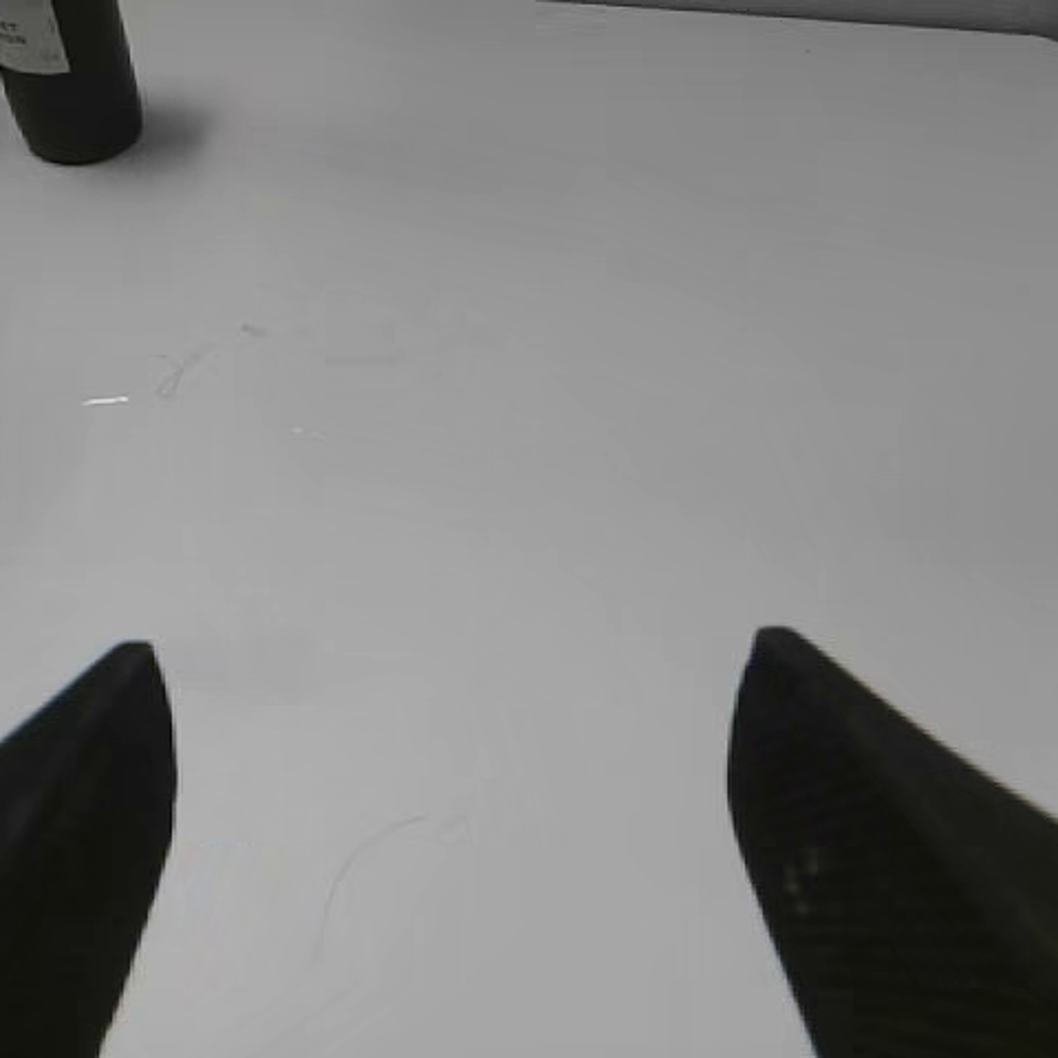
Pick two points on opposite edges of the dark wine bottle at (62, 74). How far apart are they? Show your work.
Physical size ≈ 5.6 cm
Opposite edges: (6, 88), (128, 58)
Size in pixels = √((128 − 6)² + (88 − 58)²) = 126 px
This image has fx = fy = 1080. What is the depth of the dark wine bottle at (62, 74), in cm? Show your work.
Depth = focal length × physical size / size in pixels = 1080 × 5.6 / 126 = 48.0 cm
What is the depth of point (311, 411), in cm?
42.5
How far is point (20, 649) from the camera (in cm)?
35.6
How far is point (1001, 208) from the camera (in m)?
0.511
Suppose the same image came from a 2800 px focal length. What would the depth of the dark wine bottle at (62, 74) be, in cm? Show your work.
Depth = focal length × physical size / size in pixels = 2800 × 5.6 / 126 = 124.4 cm
